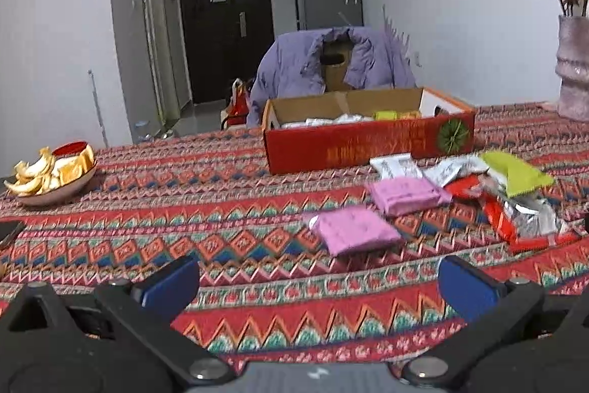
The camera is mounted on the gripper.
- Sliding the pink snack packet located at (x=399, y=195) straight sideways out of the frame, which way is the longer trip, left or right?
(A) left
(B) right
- A
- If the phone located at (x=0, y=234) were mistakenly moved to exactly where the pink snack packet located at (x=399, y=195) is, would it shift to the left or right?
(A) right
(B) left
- A
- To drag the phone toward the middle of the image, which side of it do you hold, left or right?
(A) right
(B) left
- A
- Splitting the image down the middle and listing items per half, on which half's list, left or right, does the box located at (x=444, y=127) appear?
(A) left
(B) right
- B
